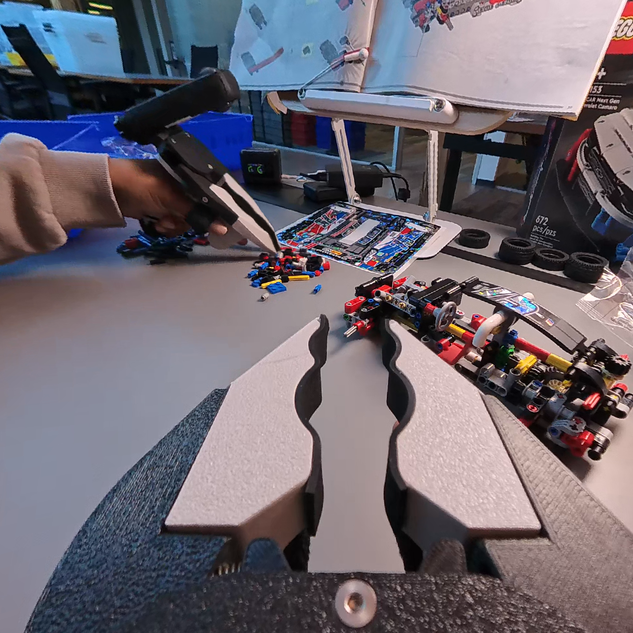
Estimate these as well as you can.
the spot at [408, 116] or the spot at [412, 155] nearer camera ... the spot at [408, 116]
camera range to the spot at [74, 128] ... 70.5 cm
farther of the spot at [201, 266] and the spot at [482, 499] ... the spot at [201, 266]
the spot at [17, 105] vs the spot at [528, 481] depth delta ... 407.6 cm
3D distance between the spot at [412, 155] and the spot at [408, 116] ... 460.9 cm
